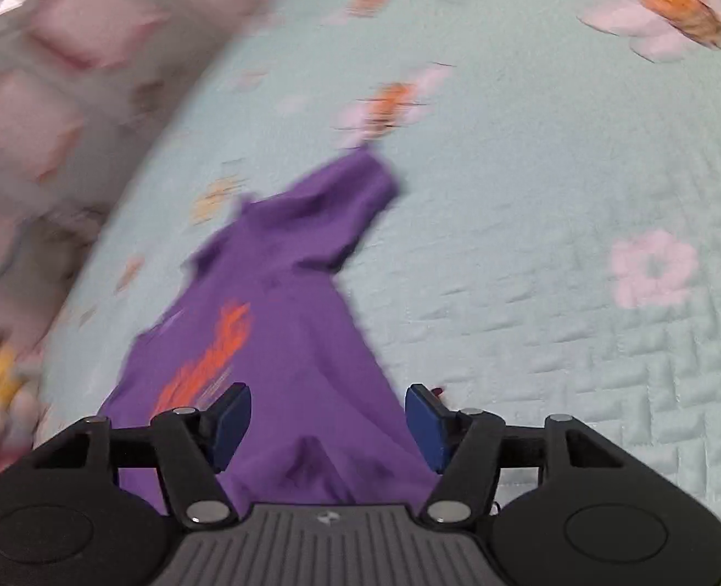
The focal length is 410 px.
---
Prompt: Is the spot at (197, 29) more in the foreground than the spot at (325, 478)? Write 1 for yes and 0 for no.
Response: 0

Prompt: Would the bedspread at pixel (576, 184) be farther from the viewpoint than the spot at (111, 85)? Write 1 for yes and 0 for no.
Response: 0

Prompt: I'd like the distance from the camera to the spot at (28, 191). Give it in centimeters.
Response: 163.4

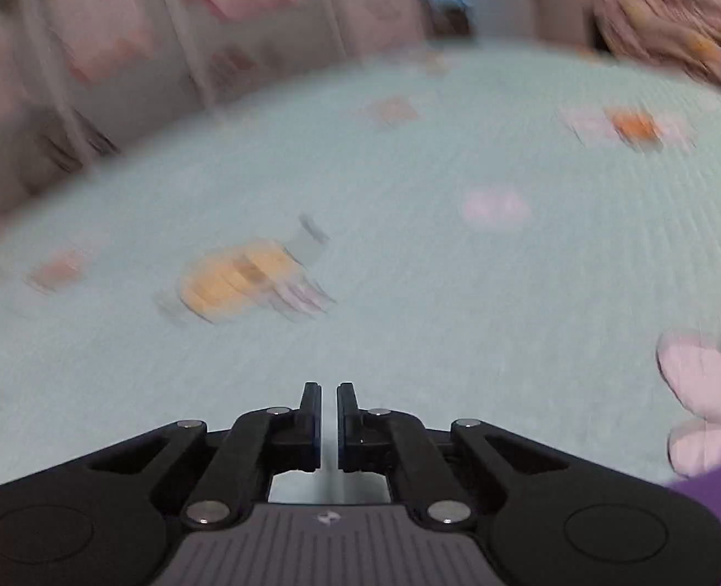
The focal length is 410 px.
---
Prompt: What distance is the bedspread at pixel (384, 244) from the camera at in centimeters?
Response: 26.8

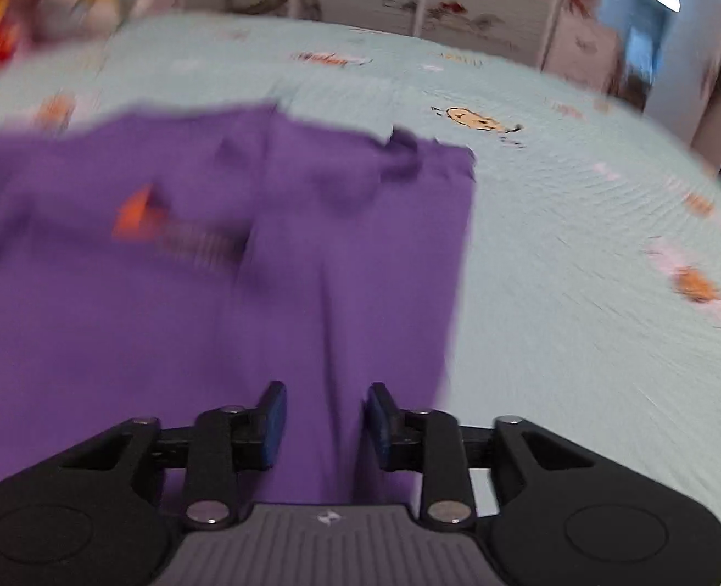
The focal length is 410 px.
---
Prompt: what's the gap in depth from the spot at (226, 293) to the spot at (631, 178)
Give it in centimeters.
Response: 31.7

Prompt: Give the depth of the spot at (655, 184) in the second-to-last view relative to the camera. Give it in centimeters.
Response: 24.9

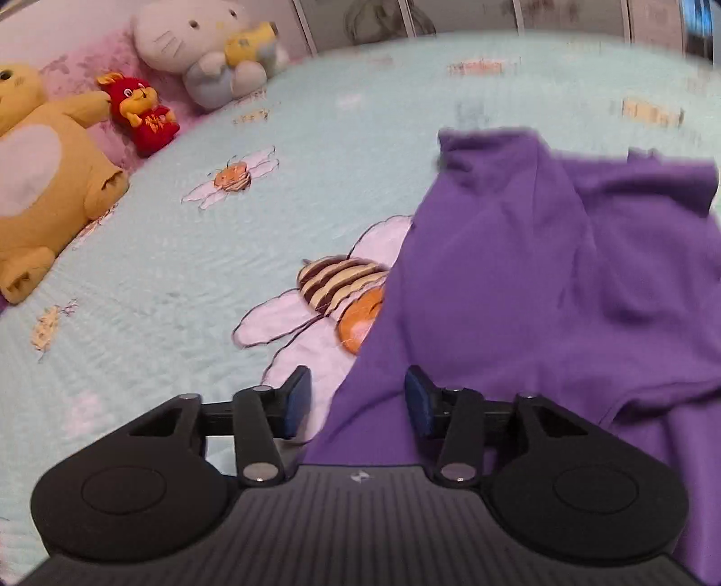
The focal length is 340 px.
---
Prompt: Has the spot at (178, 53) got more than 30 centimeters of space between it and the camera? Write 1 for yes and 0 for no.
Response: 1

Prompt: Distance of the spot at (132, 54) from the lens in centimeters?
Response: 75.4

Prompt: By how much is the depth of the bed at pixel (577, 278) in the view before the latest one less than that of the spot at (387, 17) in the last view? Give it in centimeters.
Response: 120.5

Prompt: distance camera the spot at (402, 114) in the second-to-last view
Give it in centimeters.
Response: 47.4

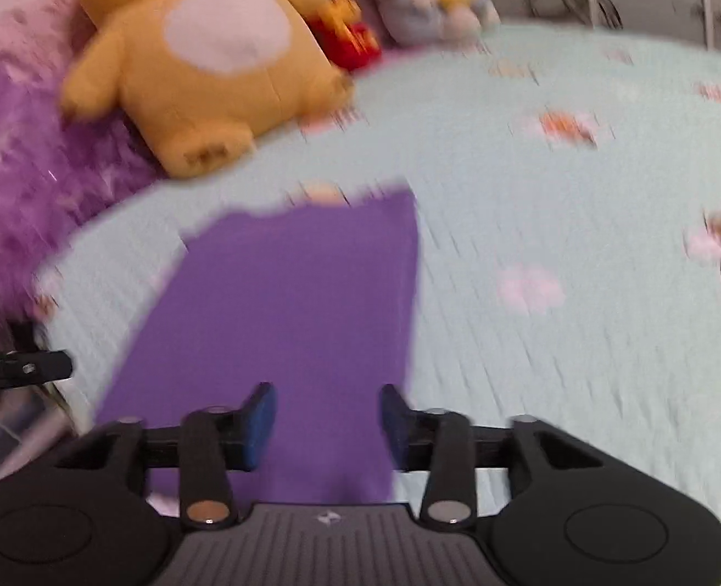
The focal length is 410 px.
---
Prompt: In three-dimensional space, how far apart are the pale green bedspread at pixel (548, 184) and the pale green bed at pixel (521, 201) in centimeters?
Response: 4.7

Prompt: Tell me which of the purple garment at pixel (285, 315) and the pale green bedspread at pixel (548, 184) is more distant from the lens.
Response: pale green bedspread

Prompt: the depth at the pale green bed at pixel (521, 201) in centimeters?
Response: 37.5

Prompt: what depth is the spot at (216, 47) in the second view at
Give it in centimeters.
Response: 148.5

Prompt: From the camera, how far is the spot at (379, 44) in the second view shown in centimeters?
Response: 165.9

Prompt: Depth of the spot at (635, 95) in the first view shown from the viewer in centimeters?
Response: 21.0

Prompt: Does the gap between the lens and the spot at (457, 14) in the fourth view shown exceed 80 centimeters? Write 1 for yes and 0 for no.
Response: 1

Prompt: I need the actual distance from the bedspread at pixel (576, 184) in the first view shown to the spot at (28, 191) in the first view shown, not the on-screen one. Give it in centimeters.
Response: 245.5

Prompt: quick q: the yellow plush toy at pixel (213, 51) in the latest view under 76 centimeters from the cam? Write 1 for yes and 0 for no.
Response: 1

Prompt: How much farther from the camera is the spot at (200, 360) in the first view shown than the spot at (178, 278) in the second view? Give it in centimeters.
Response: 10.2

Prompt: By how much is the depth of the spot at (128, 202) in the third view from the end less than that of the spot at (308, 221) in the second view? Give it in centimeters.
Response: 8.8

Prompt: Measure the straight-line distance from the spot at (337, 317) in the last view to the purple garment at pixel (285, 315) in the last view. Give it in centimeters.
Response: 3.6

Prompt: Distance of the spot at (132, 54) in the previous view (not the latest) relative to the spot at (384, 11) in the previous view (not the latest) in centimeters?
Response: 143.8

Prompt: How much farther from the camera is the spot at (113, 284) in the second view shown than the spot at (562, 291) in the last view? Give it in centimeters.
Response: 5.4

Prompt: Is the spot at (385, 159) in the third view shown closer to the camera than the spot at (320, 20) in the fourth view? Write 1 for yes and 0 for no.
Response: 1

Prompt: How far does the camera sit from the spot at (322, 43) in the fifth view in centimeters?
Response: 90.7

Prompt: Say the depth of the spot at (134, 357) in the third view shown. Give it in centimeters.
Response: 16.0

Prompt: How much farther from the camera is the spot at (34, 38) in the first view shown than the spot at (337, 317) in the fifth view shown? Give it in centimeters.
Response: 98.5

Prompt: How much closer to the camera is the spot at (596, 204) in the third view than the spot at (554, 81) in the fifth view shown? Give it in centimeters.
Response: 24.0

